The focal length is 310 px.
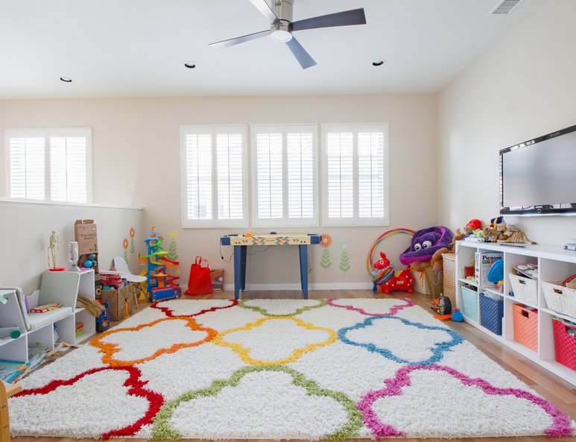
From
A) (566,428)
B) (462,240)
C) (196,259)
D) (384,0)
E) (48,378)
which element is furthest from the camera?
(196,259)

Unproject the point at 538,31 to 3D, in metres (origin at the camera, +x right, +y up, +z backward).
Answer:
(1.99, 1.51, -2.49)

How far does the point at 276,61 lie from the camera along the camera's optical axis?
3.38 meters

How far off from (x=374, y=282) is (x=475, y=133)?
2.08 m

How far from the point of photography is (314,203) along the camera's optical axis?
14.0 ft

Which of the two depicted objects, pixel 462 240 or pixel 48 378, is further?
pixel 462 240

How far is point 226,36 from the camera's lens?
295cm

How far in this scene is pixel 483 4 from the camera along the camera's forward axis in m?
2.47

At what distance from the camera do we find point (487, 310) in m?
2.58

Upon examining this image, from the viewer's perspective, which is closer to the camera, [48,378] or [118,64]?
[48,378]

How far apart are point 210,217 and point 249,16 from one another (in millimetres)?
2478

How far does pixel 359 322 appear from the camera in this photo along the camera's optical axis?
2838 millimetres

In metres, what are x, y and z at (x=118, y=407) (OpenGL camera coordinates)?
(-0.87, -0.95, -1.60)

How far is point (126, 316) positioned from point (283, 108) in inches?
125

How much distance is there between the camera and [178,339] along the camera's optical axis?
251cm

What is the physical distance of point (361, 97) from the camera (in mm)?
4289

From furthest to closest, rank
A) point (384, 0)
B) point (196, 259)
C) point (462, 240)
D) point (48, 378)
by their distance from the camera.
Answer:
point (196, 259)
point (462, 240)
point (384, 0)
point (48, 378)

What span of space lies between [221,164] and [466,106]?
3076mm

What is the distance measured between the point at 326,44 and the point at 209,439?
325 centimetres

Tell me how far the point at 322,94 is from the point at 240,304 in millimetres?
2943

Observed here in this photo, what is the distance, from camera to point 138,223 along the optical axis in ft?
13.9

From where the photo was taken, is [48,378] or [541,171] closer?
[48,378]

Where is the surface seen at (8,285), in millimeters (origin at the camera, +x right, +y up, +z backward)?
(-1986, -455, -2223)
